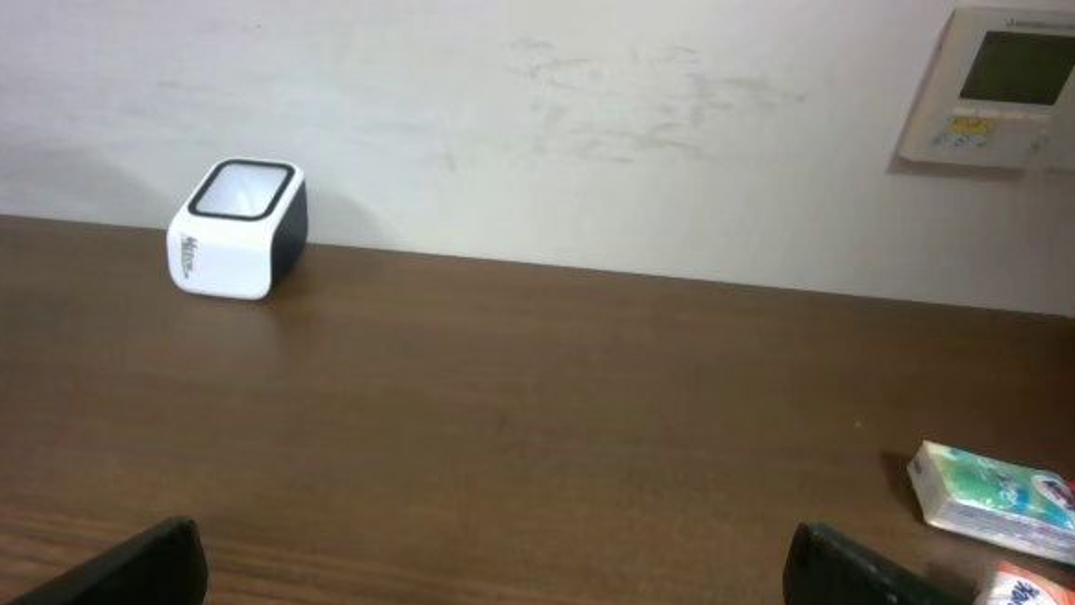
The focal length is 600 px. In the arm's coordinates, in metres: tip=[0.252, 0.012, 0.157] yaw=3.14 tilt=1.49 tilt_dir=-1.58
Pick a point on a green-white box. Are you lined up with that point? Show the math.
Green-white box: at (998, 498)
Going straight down, the gripper lands: below the picture
Error right in the picture ≈ 0.283 m
Error up in the picture ≈ 0.172 m
Picture right, in the arm's axes = (cos(yaw), sin(yaw)) = (cos(3.14), sin(3.14)) = (-1.000, 0.002)
Picture up, in the arm's axes = (-sin(yaw), cos(yaw)) = (-0.002, -1.000)
Move = error right × picture right + error up × picture up = 0.283 × (-1.000, 0.002) + 0.172 × (-0.002, -1.000) = (-0.283, -0.171) m
New position = tip + move = (0.252, 0.012) + (-0.283, -0.171) = (-0.031, -0.159) m
Distance to move = √((-0.283)² + (-0.171)²) = 0.331 m
Lined up (within 0.02 m)? 0.331 ≥ 0.02, so no
